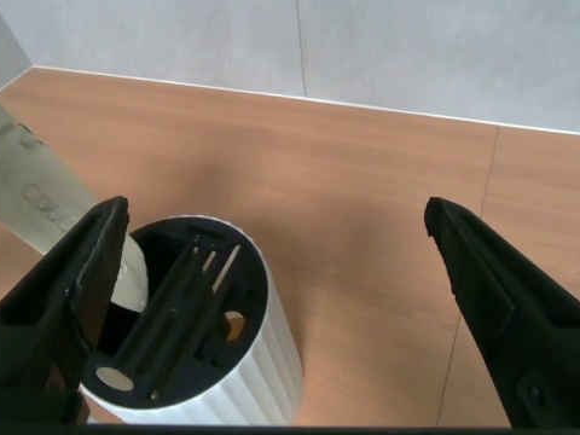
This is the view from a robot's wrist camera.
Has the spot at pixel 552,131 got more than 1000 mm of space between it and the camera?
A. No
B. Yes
A
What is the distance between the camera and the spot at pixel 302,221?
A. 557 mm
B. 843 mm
A
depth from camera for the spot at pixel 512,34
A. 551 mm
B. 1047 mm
A
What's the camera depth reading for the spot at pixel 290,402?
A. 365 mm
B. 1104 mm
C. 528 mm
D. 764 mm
A
